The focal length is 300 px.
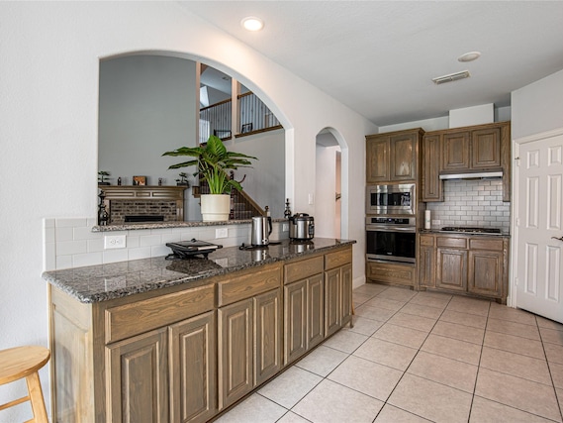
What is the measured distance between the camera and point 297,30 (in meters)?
2.56

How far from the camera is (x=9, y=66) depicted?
150cm

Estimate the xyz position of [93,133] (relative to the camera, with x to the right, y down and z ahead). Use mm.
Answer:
(-1125, -467, 1795)

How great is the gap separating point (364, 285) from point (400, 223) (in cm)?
115

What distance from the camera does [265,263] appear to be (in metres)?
2.03

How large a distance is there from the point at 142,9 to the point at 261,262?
1.86m

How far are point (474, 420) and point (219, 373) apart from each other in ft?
5.11

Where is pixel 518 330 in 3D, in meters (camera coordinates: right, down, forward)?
(2.49, 1.25, 3.22)

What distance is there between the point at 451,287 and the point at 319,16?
3.99 meters

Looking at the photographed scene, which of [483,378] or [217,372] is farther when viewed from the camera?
[483,378]

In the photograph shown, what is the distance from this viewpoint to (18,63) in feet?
5.00

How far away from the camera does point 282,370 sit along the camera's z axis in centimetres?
233

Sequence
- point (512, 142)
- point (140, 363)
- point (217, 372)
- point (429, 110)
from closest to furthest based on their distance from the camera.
1. point (140, 363)
2. point (217, 372)
3. point (512, 142)
4. point (429, 110)

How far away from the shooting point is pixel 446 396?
2074 millimetres

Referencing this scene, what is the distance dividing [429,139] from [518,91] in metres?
1.18

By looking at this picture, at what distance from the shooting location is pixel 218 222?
248 cm

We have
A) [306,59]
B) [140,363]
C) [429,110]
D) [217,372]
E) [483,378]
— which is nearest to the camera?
[140,363]

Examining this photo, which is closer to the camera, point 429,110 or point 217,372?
point 217,372

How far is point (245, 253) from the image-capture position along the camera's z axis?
230 cm

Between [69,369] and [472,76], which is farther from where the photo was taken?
[472,76]

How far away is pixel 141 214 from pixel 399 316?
17.8 ft

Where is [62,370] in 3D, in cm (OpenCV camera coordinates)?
(-109, 79, 149)

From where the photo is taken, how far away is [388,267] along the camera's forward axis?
4.90 m
